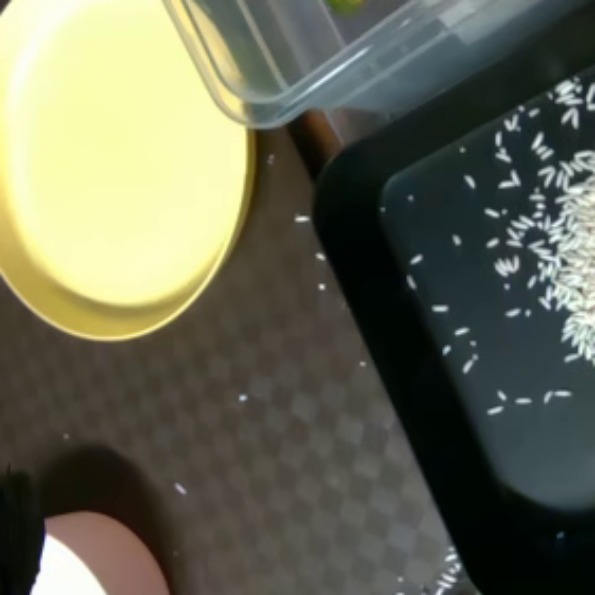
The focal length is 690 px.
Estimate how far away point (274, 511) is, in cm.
33.3
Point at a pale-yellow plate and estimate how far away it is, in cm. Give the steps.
Pixel: (111, 159)
Opposite edges: (3, 12), (187, 304)
Size in the image = sqrt((187 - 3)^2 + (304 - 12)^2) = 345 px
Actual size ≈ 17.8 cm
Depth = focal length * actual size / size in the image = 690 * 17.8 / 345 = 35.6 cm
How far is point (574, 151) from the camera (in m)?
0.256
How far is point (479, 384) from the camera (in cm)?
28.2
